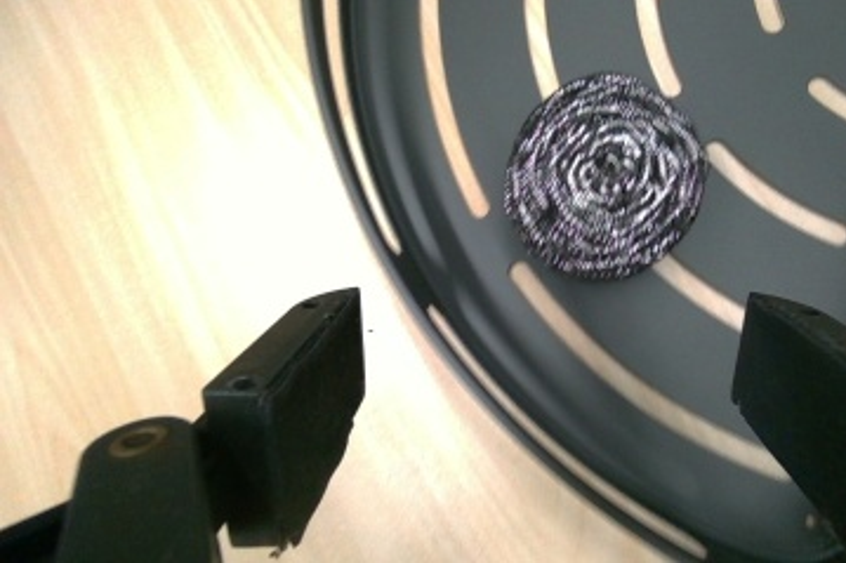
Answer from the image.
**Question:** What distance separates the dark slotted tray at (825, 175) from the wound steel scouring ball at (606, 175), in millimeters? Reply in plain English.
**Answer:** roughly 87 millimetres

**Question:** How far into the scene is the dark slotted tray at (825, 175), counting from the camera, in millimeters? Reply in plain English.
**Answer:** 174 millimetres from the camera.

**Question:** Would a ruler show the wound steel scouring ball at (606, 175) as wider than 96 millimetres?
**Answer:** no

